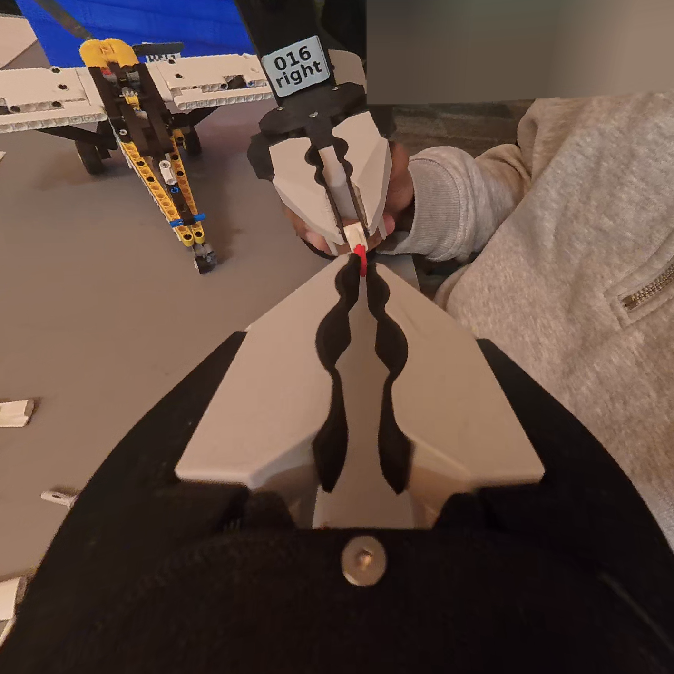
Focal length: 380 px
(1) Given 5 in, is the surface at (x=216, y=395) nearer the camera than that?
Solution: yes
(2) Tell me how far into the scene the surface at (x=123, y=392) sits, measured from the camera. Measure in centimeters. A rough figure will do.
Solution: 26 cm
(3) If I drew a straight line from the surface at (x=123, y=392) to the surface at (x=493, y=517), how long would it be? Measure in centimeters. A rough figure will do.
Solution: 25 cm
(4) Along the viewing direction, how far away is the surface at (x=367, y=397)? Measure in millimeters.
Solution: 262 mm
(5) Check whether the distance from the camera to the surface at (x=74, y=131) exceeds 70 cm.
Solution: no
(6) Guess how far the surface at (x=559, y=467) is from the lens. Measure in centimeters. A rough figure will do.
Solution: 7 cm
